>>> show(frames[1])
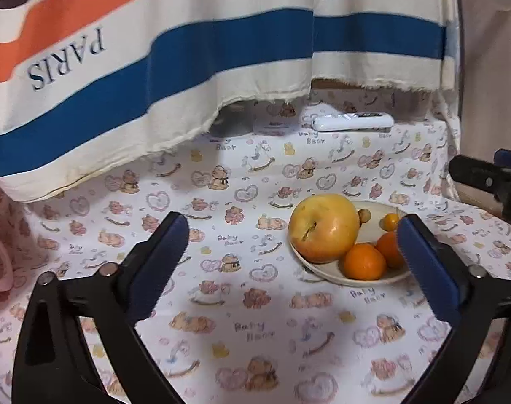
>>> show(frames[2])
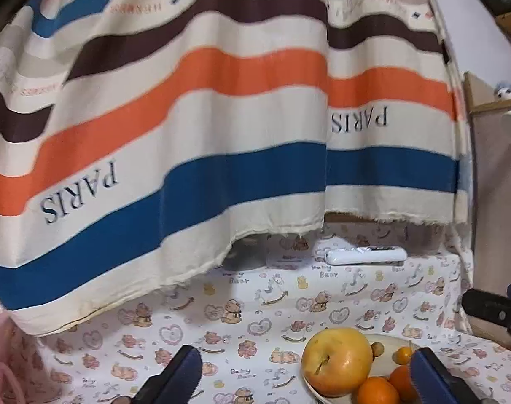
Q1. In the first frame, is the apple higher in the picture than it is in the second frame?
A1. yes

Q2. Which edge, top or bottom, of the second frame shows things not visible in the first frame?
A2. top

